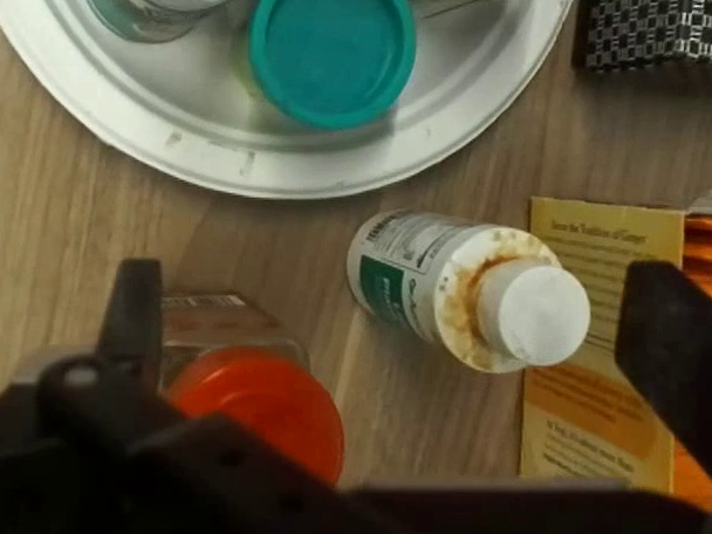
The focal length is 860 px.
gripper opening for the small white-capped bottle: 0.04 m
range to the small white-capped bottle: 0.24 m
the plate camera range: 0.27 m
